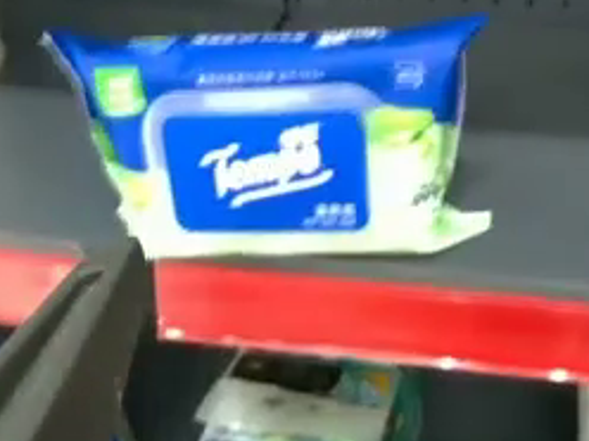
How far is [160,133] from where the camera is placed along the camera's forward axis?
0.388 metres

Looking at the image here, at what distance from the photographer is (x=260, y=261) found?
1.325 ft

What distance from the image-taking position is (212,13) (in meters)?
0.689

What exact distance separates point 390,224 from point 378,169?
2.9 cm

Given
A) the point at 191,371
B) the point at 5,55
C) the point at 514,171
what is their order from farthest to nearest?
the point at 191,371, the point at 5,55, the point at 514,171

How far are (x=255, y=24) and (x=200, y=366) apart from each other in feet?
1.428

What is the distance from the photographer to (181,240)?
412 millimetres

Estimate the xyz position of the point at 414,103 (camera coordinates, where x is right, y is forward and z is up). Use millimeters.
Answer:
(56, 363, 54)

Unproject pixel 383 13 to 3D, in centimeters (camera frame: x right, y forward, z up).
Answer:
(7.4, 64.9, 17.0)

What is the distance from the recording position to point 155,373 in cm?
92.4

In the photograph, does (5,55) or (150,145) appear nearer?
(150,145)

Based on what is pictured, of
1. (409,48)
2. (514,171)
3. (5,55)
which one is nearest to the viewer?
(409,48)

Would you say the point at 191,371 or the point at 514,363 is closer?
the point at 514,363

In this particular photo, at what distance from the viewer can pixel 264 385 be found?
2.039 ft

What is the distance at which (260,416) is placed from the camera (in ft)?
1.980

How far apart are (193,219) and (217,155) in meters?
0.039

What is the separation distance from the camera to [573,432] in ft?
2.525

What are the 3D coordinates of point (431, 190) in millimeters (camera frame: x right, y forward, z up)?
(67, 380, 14)

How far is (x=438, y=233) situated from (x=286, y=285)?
0.273 feet

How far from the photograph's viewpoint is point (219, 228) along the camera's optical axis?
0.404 meters

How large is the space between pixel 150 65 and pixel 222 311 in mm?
130

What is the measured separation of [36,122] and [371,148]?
0.268 metres
